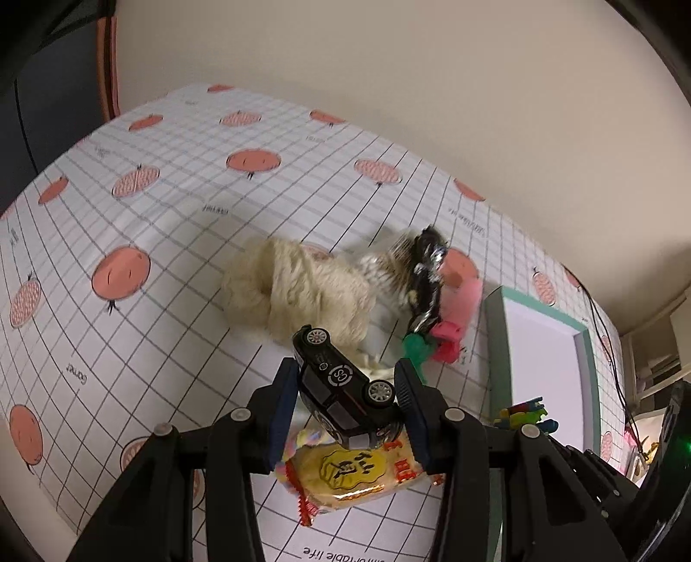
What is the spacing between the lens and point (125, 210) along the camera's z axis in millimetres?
216

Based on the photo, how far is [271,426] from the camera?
7.0 cm

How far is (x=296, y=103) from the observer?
438 millimetres

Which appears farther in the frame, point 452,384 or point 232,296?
point 452,384

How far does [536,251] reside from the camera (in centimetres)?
38.7

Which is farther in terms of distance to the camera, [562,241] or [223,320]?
[562,241]

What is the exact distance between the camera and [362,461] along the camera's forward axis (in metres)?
0.142

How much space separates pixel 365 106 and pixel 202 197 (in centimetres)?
35.7

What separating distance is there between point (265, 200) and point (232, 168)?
80 mm

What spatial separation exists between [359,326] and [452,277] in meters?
0.145

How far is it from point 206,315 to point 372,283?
0.143 m

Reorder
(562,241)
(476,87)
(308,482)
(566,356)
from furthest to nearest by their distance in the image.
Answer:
(562,241) → (476,87) → (566,356) → (308,482)

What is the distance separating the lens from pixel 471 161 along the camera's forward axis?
0.406m

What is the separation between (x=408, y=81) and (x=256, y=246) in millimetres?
421

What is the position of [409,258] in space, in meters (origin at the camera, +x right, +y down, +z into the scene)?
(0.059, -0.035, 0.234)

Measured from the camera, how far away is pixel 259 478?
0.147 meters

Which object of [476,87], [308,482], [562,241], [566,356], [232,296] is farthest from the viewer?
[562,241]

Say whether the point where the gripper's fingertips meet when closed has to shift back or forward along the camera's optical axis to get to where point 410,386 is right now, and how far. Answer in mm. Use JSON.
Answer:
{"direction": "back", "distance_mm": 42}

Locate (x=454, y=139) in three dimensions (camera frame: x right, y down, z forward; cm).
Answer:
(20.2, -28.8, 39.4)

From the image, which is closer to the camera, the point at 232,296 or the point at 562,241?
the point at 232,296

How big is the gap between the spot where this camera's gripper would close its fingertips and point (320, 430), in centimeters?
5.5

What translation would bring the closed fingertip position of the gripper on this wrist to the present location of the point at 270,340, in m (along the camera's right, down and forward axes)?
(-0.057, -0.001, 0.069)

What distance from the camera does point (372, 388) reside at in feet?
0.327

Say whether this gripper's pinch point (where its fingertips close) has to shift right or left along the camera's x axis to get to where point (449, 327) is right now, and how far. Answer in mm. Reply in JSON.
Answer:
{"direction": "right", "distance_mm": 89}

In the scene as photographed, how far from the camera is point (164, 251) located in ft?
0.683

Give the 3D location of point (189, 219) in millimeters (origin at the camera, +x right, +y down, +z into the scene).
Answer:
(-160, -80, 232)

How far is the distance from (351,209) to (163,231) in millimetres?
210
